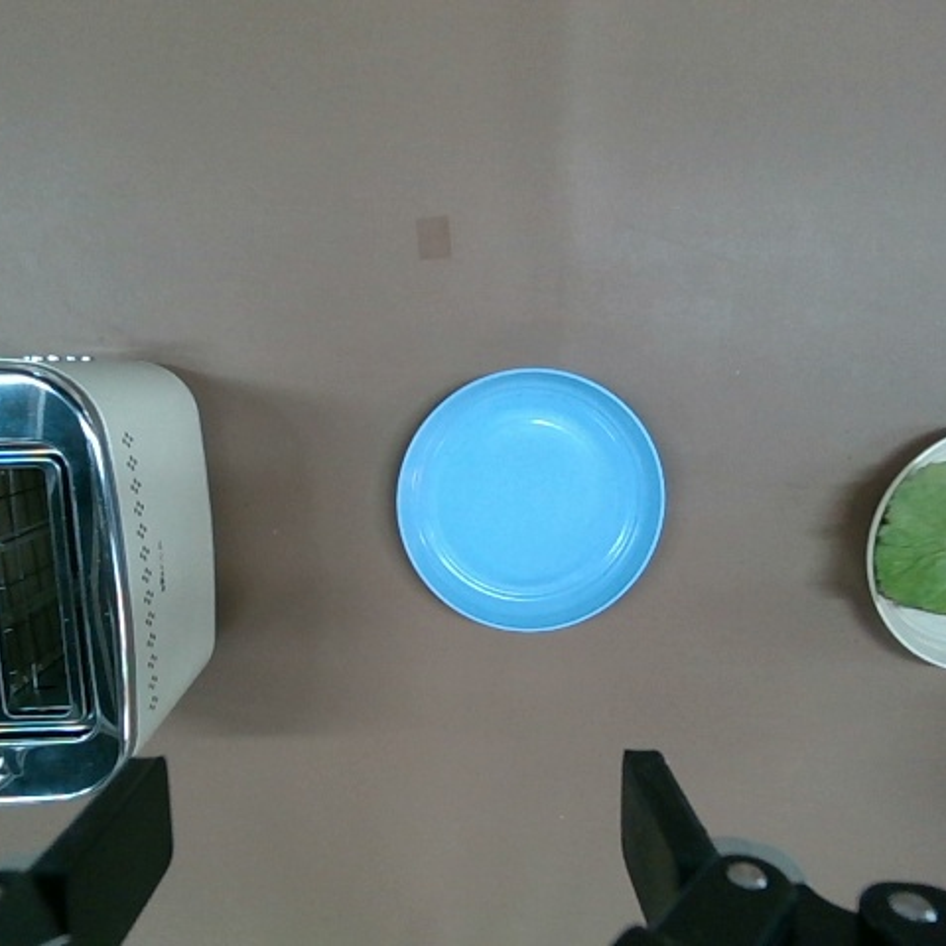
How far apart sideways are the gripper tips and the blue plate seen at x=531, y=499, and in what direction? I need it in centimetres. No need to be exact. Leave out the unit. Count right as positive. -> +7
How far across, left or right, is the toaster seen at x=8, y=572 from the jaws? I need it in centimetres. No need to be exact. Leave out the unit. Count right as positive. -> -24
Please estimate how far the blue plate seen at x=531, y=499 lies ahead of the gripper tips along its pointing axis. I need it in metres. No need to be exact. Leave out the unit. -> 0.42
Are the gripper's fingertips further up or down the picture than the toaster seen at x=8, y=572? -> down
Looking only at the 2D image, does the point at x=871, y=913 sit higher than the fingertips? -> no
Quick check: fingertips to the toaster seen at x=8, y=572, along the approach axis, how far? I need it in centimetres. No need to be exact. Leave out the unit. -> 26
